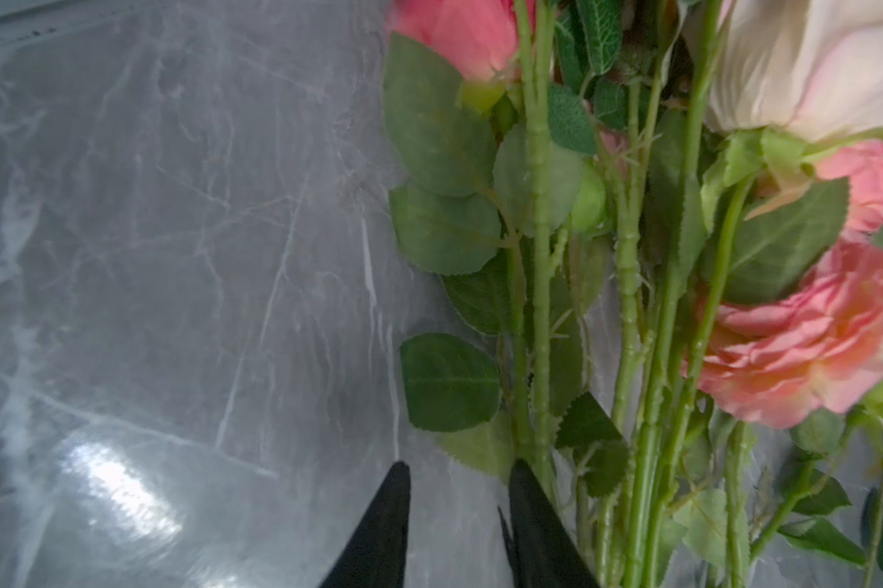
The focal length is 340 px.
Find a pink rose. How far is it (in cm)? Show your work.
Pixel: (796, 355)
Edge pixels: (792, 295), (853, 403)
Size in the image = √((853 - 792)² + (403 - 295)²) = 124 px
Real size ≈ 4.6 cm
Distance = focal length · real size / size in the image = 340 · 4.6 / 124 = 12.6 cm
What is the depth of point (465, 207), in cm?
12.2
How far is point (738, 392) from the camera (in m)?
0.132
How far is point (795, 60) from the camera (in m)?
0.101
